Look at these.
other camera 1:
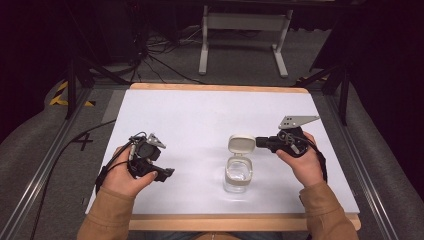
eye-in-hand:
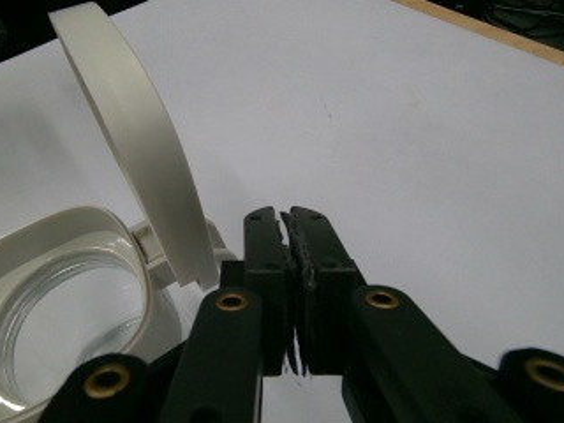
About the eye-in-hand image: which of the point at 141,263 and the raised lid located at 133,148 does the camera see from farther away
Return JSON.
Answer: {"answer": "point at 141,263"}
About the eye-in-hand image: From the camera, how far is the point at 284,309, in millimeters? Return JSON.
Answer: {"answer_mm": 78}
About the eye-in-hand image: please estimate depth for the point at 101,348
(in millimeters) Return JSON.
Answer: {"answer_mm": 224}
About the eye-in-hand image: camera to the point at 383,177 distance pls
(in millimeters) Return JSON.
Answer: {"answer_mm": 294}
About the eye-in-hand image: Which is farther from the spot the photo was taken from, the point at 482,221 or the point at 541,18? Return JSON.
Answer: {"answer": "point at 541,18"}
